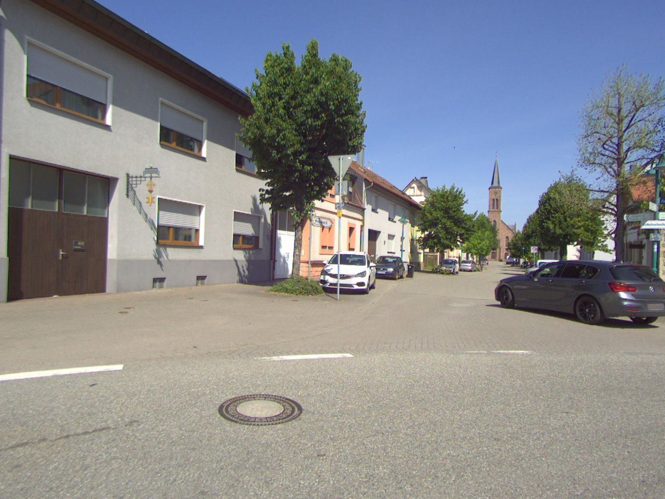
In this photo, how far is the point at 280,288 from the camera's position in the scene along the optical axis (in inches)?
549

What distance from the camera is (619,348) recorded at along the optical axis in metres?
7.40

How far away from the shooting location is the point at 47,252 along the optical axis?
10.3 meters

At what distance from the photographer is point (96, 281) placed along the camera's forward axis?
11.6 metres

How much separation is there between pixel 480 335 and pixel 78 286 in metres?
10.1

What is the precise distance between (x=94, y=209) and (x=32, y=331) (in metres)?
6.30

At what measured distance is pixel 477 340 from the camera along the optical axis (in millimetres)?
7616

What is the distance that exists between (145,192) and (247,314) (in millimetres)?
5970

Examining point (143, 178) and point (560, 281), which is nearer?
point (560, 281)

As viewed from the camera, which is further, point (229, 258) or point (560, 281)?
point (229, 258)

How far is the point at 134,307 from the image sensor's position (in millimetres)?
9318

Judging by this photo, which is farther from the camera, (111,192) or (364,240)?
(364,240)

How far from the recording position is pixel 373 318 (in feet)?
31.4

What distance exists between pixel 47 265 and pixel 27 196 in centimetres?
168

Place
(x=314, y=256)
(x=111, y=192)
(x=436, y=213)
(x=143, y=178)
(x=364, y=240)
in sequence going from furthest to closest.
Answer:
(x=436, y=213), (x=364, y=240), (x=314, y=256), (x=143, y=178), (x=111, y=192)

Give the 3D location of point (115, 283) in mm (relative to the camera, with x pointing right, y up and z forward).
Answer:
(-6143, -922, 11680)

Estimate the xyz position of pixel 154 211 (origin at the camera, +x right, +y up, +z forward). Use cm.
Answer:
(-564, 115, 1313)

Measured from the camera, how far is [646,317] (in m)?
9.89

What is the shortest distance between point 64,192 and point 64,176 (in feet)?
1.35

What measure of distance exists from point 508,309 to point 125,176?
36.7 ft

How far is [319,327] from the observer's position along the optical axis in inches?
326

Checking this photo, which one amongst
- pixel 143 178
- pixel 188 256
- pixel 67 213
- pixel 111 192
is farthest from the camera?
pixel 188 256

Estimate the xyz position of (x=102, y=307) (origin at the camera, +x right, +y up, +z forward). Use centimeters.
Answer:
(-512, -123, 914)
